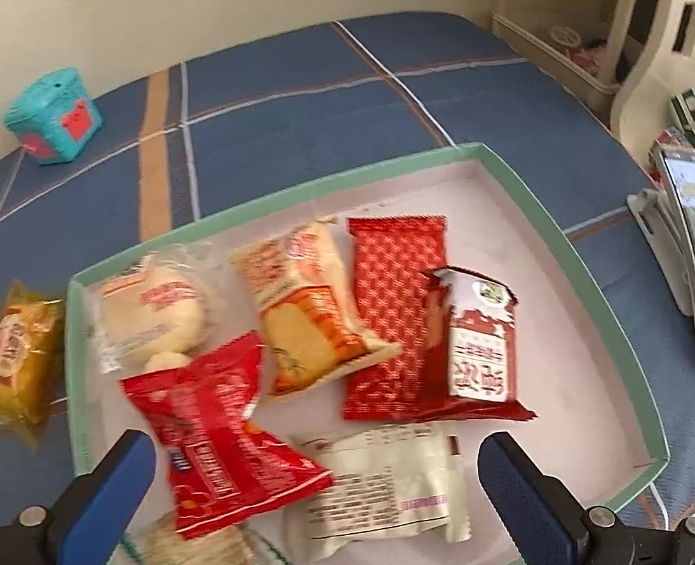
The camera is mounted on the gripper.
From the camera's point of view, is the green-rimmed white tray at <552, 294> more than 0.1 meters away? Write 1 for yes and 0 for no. 1
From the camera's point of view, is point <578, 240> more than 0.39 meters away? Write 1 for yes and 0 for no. 0
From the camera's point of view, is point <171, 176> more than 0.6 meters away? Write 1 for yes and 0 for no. 0
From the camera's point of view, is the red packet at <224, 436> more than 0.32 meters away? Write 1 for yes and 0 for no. 0
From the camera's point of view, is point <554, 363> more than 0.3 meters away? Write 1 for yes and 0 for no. 0
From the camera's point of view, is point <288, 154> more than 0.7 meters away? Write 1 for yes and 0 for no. 0
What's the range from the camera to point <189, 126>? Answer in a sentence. It's about 0.317 meters away.
